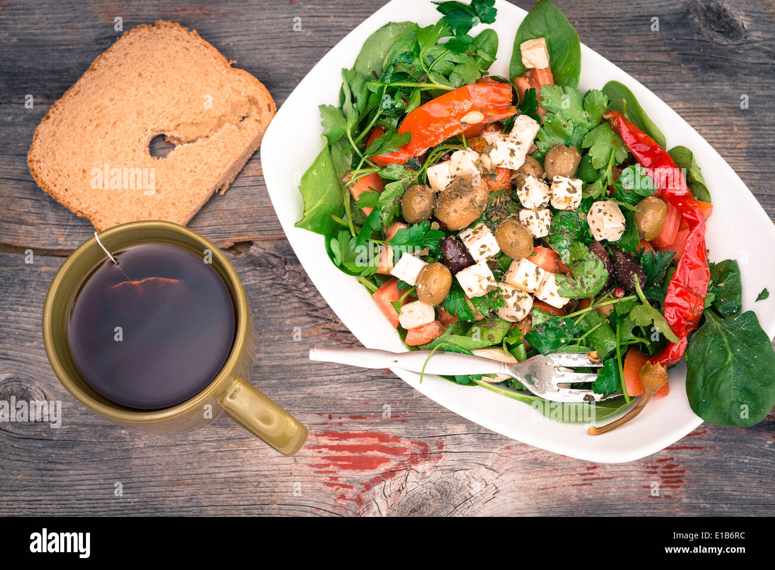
1. Give your best guess for how wide the green ceramic mug @ (205, 400) is.
a. 0.04 meters
b. 0.09 meters
c. 0.14 meters
d. 0.06 meters
b.
2. Which is farther away in this picture, the slice of bread @ (146, 110) or the green ceramic mug @ (205, 400)?
a. the green ceramic mug
b. the slice of bread
b.
3. i wonder if the slice of bread @ (146, 110) is wider than 0.2 meters
a. Yes
b. No
b.
4. What is the real-world size of the green ceramic mug @ (205, 400) at its longest?
a. 0.04 meters
b. 0.13 meters
c. 0.25 meters
d. 0.07 meters
b.
5. Checking: how far is the slice of bread @ (146, 110) from the metal fork @ (456, 363)?
a. 0.53 meters
b. 0.12 meters
c. 0.25 meters
c.
6. I'd like the distance from the camera to the chili pepper @ (694, 248).
a. 2.09 meters
b. 0.37 meters
c. 0.66 meters
d. 1.18 meters
b.
